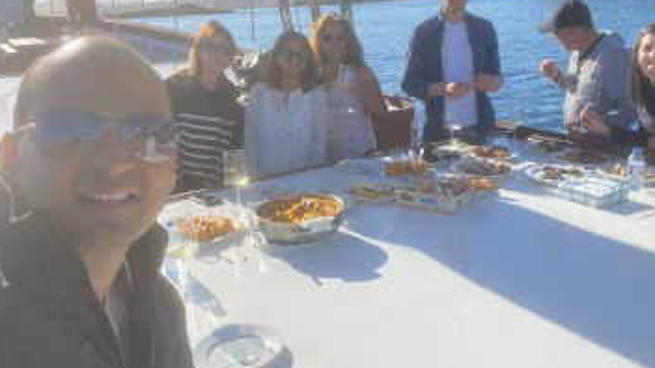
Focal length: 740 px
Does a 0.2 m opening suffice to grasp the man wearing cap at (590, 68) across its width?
Nope.
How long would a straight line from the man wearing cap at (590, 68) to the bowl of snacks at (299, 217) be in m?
2.10
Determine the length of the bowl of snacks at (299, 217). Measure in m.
0.28
